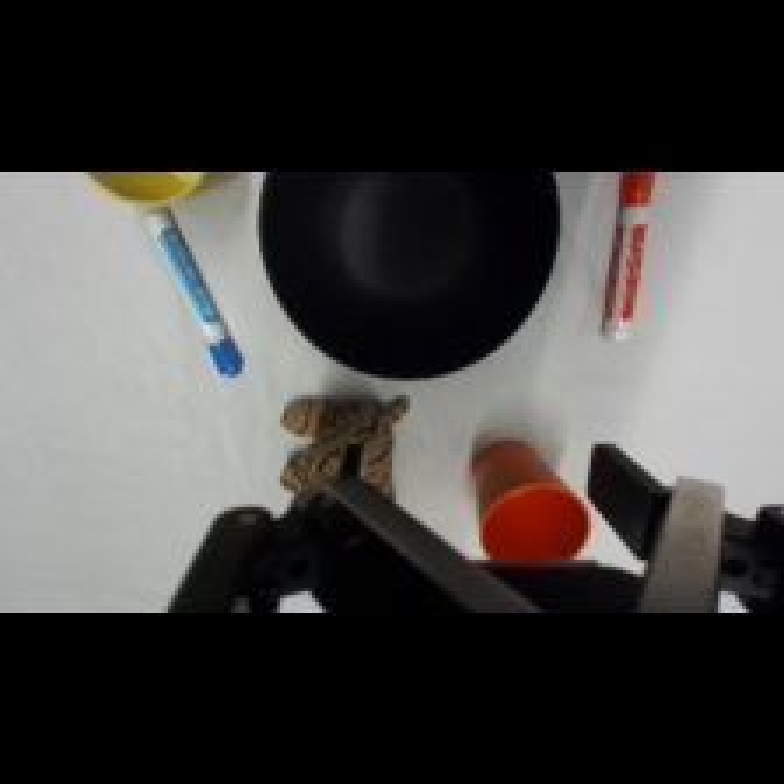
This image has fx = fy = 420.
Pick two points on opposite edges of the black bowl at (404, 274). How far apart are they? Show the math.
Actual span ≈ 16.9 cm
Edges: (271, 276), (547, 276)
Apparent span = 547 - 271 = 276 px
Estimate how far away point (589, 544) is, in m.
0.41
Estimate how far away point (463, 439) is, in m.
0.37
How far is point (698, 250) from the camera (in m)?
0.31
